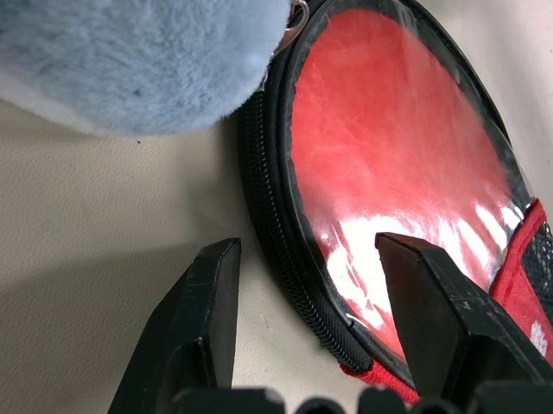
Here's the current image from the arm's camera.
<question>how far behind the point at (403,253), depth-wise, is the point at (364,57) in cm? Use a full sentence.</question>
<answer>Measured from the camera, the point at (364,57) sits behind the point at (403,253) by 5.5 centimetres.</answer>
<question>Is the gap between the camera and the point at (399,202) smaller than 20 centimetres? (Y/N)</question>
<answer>Y</answer>
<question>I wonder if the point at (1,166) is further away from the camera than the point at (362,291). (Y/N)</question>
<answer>N</answer>
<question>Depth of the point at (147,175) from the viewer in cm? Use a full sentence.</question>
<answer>Looking through the camera, the point at (147,175) is about 9.9 centimetres away.</answer>
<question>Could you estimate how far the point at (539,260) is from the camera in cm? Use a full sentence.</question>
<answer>The camera is separated from the point at (539,260) by 20.3 centimetres.</answer>
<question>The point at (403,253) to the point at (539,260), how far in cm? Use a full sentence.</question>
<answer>The point at (403,253) and the point at (539,260) are 17.2 centimetres apart.</answer>
